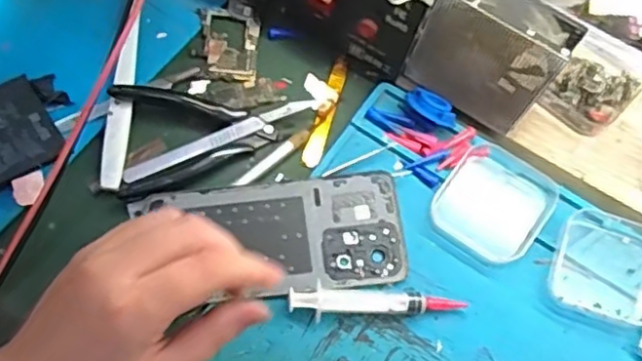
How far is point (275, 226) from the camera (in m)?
0.391
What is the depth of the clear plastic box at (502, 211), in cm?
40.2
